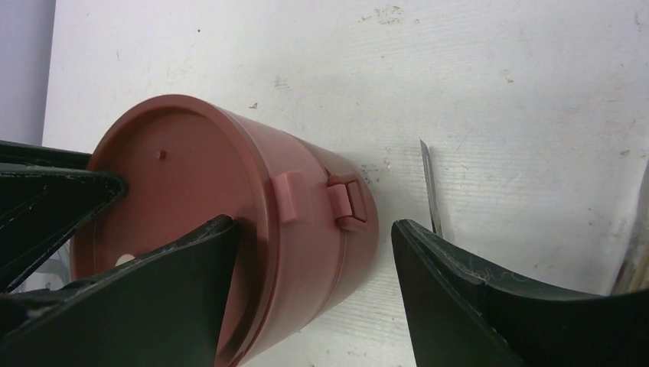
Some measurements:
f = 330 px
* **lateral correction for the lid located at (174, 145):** left
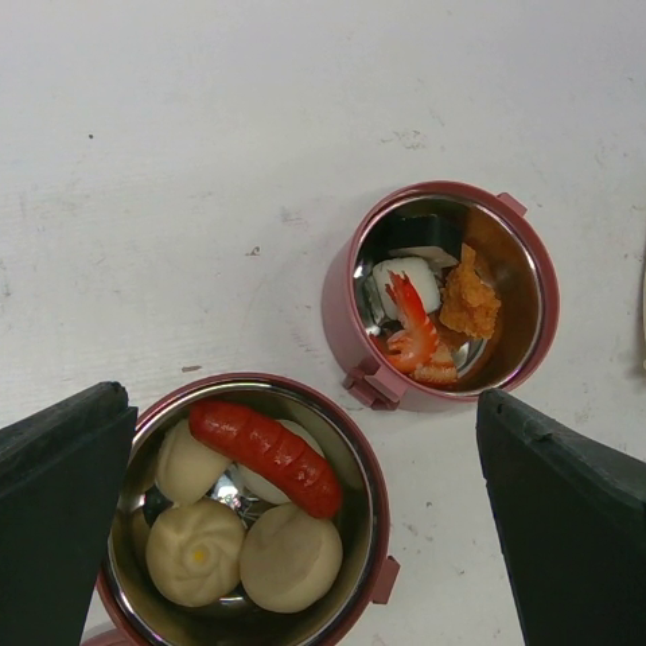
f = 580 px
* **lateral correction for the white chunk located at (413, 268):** right
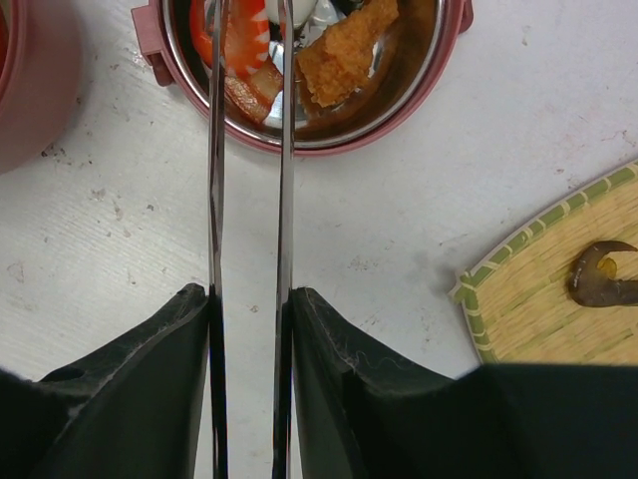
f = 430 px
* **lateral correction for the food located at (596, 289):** right
